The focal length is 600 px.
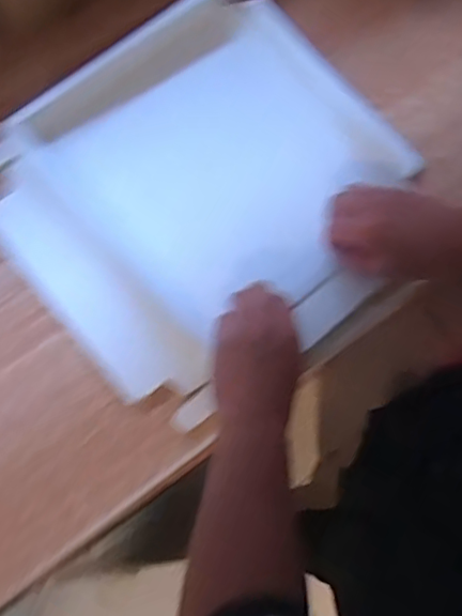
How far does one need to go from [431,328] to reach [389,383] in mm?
157

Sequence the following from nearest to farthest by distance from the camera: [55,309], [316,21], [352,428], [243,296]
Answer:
[243,296] → [55,309] → [316,21] → [352,428]

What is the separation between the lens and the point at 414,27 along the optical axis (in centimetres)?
61.9

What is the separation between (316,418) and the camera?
1323 millimetres

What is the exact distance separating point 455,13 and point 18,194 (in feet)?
1.596

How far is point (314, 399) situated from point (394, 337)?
228 mm

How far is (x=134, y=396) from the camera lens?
1.797ft

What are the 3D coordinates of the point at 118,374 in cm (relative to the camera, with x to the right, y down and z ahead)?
(-10.0, 5.9, 55.1)

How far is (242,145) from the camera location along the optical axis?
579 mm

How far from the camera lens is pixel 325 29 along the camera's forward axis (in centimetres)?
62.2

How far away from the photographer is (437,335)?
1358mm

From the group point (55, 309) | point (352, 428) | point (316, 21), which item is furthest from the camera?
point (352, 428)

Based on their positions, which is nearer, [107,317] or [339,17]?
[107,317]

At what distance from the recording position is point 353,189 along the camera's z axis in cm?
51.9

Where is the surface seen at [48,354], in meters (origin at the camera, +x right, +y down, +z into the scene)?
(-0.165, 0.042, 0.564)

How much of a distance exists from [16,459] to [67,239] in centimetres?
20.0

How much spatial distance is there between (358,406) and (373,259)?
87.0cm

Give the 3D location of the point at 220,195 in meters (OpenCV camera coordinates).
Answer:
(-0.010, -0.109, 0.578)

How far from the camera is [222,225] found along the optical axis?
0.575 metres

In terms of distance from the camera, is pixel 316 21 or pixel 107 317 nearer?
pixel 107 317

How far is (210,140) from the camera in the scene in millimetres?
577

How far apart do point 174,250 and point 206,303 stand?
0.192 feet

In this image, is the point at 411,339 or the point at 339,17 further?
the point at 411,339
